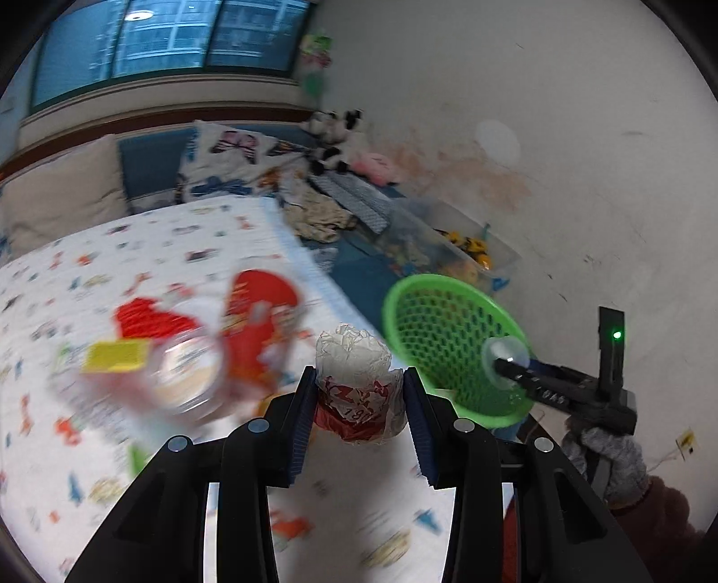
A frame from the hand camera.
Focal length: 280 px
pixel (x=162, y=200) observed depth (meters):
0.89
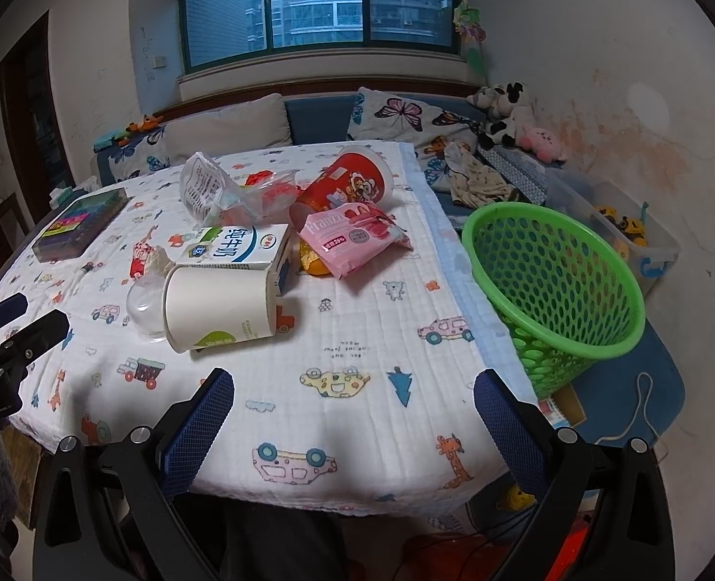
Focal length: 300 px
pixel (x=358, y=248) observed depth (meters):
0.27
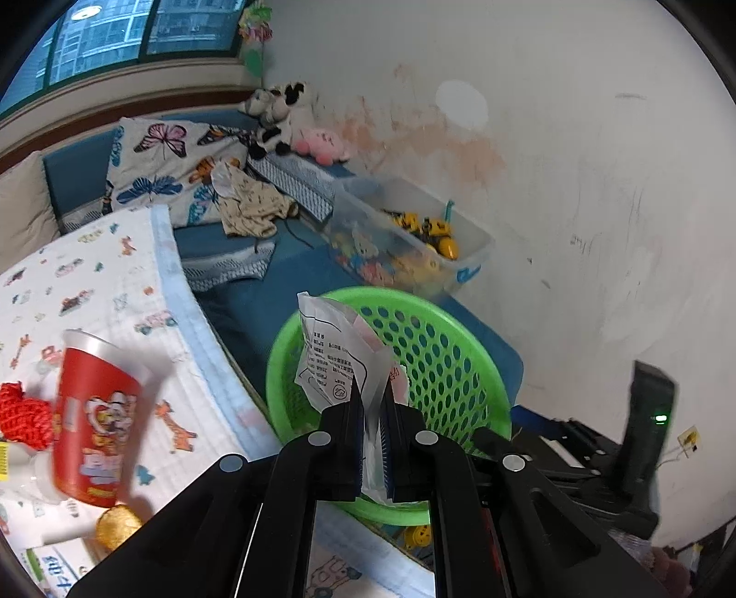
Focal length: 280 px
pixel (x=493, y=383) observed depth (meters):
0.32
